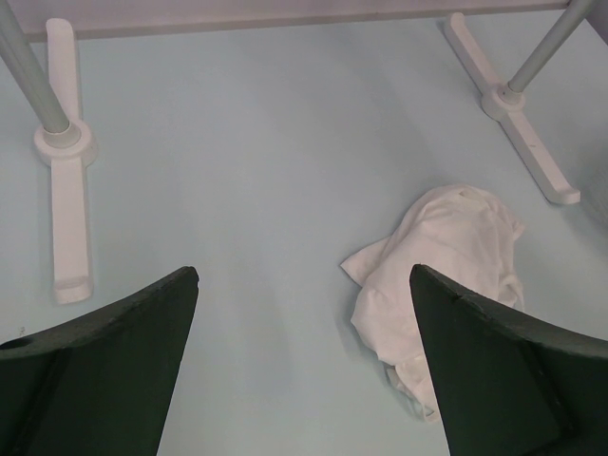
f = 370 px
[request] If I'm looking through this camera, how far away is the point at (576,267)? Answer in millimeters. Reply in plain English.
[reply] Estimated at 483 mm.
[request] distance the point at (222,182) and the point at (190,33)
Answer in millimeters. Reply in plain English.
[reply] Straight line: 254 mm.
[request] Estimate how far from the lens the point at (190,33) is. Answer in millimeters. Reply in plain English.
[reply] That's 532 mm.
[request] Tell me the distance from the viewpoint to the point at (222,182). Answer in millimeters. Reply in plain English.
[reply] I'd say 442 mm.
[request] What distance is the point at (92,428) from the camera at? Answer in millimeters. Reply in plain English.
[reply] 77 mm or so.
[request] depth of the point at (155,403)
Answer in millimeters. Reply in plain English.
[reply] Close to 108 mm.
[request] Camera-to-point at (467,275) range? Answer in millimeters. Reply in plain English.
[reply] Roughly 418 mm from the viewpoint.
